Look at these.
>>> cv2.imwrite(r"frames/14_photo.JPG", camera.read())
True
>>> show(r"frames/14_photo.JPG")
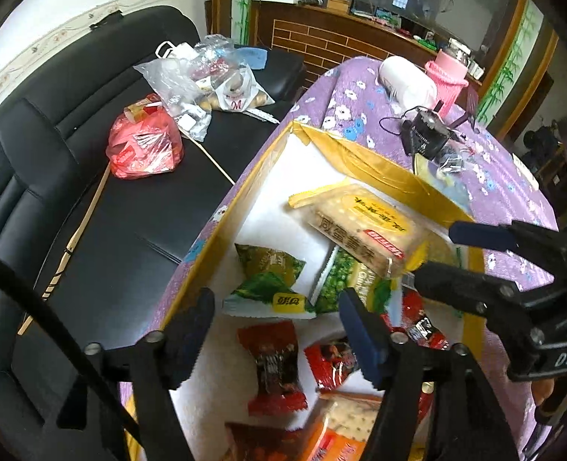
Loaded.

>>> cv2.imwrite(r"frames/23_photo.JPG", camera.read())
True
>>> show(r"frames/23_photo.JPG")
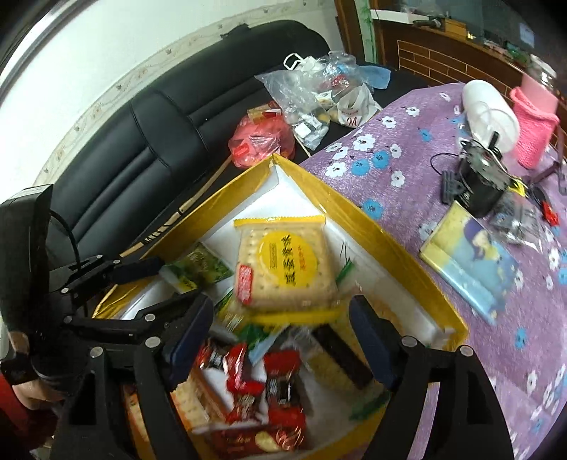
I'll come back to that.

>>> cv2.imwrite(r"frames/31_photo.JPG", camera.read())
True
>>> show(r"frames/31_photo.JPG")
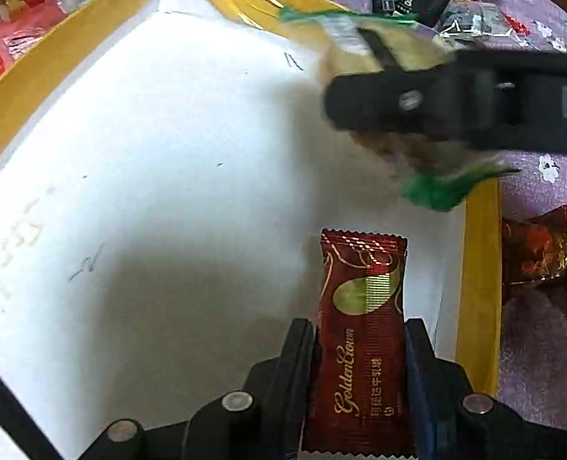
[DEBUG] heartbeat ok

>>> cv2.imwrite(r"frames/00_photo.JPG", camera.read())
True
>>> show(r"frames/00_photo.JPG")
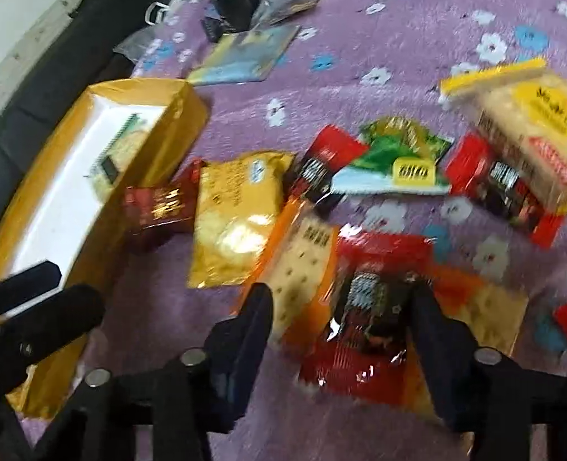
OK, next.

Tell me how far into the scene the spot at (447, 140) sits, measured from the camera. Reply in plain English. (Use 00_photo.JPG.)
Its depth is about 16.0 cm.
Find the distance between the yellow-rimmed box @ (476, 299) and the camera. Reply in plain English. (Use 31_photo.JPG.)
Roughly 14.2 cm.
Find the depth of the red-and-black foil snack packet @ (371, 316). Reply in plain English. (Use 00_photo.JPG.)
11.1 cm or so.
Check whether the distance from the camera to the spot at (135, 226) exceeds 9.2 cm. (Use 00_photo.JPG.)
Yes
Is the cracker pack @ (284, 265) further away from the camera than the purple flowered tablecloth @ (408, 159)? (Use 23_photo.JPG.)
No
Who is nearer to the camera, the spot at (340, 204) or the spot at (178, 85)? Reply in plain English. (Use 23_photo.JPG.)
The spot at (340, 204).
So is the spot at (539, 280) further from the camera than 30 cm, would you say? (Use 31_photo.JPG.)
No
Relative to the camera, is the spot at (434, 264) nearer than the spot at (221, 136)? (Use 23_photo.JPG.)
Yes
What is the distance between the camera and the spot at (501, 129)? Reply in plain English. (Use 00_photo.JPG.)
12.7 cm from the camera.
